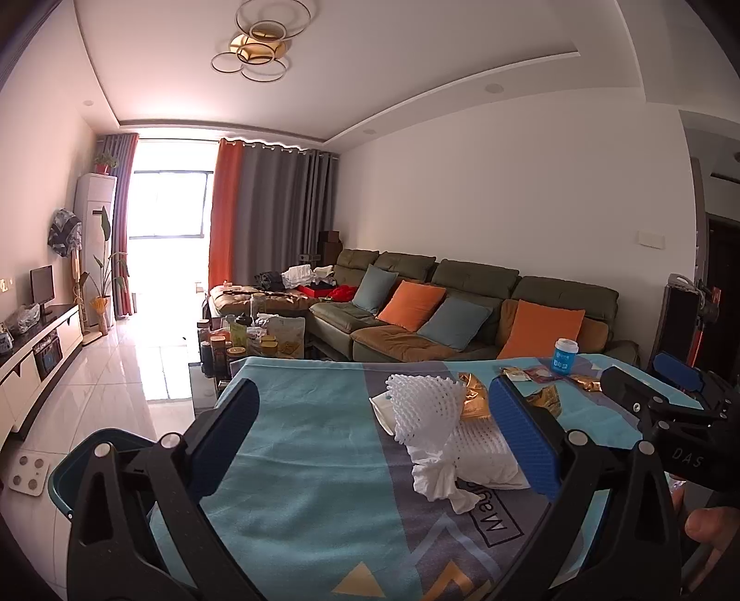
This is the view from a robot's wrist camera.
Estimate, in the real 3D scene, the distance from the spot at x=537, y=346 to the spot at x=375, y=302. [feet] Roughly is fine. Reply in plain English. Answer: Straight line: 4 feet.
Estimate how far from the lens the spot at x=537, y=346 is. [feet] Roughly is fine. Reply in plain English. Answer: 4 feet, roughly.
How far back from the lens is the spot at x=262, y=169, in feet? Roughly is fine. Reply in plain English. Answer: It's about 11 feet away.
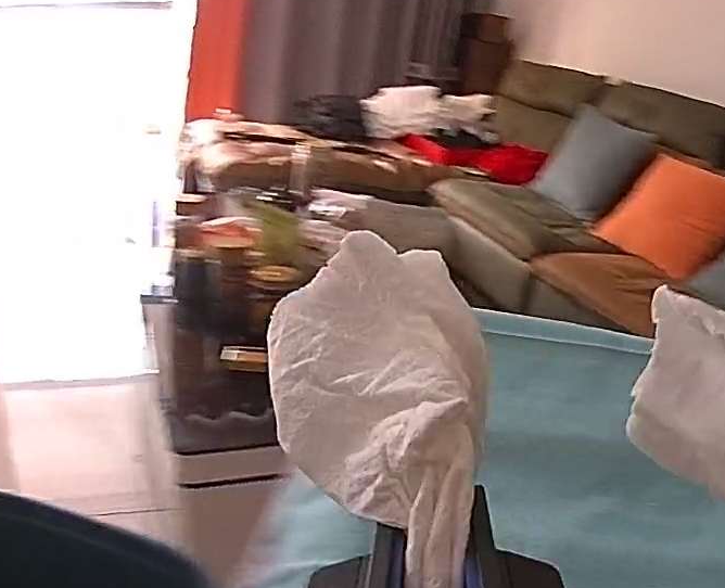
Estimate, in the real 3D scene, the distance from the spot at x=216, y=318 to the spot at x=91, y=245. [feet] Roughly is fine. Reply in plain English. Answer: Straight line: 6 feet.
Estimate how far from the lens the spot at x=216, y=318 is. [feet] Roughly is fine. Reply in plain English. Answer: 4 feet, roughly.
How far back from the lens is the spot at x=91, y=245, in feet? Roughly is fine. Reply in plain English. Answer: It's about 9 feet away.
